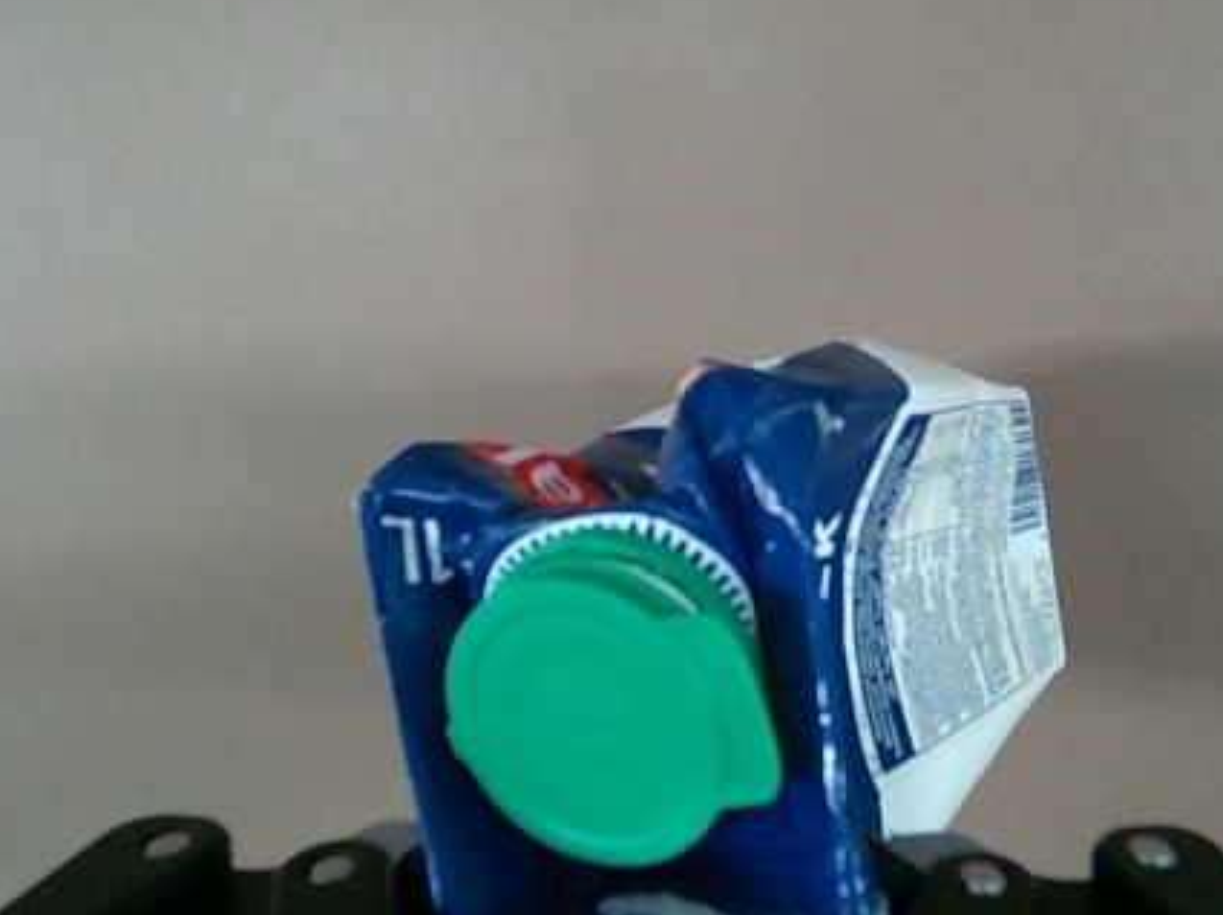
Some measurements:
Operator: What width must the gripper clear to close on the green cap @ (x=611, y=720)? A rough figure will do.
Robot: about 3 cm
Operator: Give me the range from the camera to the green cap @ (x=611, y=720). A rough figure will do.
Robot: about 10 cm
